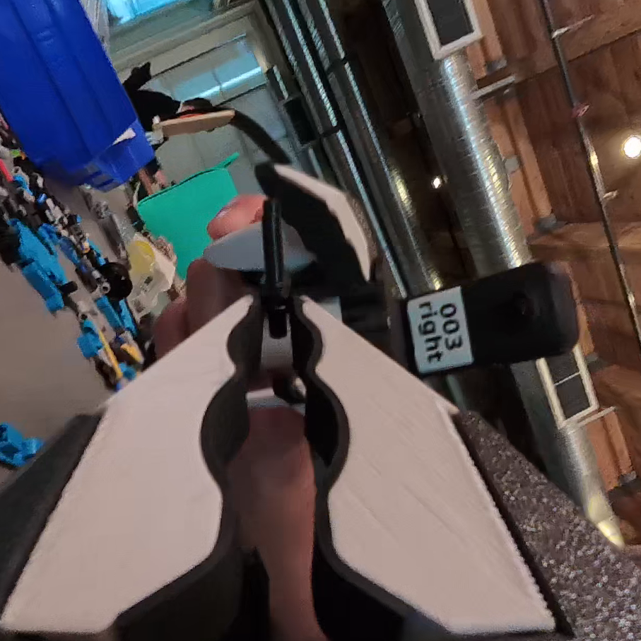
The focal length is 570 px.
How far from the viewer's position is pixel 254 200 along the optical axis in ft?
0.814

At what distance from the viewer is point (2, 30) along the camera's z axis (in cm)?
46.5

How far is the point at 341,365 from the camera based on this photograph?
0.351ft

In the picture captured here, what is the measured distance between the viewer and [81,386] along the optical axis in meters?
0.332

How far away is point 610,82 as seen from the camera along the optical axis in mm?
3553

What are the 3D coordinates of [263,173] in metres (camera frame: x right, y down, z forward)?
(-0.017, -0.041, 0.166)

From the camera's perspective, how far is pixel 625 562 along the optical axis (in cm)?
7.2

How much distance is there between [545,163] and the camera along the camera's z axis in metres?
4.347

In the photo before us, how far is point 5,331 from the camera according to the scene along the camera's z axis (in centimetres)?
26.1

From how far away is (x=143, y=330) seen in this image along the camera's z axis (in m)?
0.587
